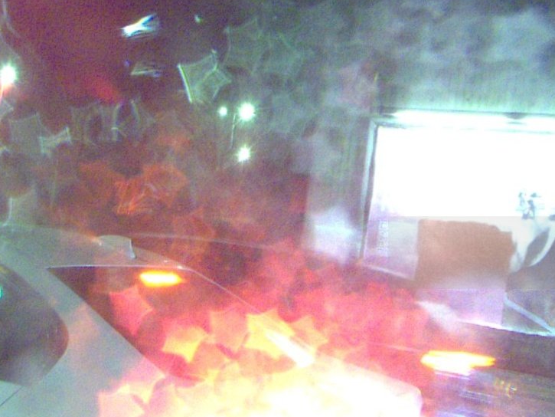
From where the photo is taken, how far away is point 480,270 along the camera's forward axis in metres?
10.7

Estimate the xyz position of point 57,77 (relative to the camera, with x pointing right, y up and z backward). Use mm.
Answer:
(-8564, 4916, -28444)

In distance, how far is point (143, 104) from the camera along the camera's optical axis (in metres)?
28.8

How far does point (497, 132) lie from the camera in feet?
35.3

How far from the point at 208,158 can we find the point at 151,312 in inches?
1388

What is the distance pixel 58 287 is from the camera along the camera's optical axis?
2369 millimetres

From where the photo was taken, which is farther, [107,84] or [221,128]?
[221,128]

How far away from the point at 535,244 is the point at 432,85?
250cm

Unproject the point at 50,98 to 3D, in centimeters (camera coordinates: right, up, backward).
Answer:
(-870, 407, -2789)

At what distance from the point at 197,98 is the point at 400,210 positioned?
1060 inches

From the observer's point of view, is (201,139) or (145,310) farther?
(201,139)

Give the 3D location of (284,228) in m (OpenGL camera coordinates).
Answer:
(0.08, -0.37, -15.00)

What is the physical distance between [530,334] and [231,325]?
7.98m

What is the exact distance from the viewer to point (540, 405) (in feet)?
28.2

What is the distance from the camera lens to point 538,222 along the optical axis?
10.5 m

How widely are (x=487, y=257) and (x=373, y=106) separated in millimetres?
2582

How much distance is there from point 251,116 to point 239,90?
1392 mm

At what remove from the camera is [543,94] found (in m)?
10.7

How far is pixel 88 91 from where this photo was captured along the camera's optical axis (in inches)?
1089

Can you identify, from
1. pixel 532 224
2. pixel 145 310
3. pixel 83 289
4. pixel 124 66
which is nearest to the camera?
pixel 83 289

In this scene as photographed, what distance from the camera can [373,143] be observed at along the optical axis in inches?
442

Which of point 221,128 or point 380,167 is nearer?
point 380,167

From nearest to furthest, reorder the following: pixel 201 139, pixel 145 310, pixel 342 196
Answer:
pixel 145 310, pixel 342 196, pixel 201 139
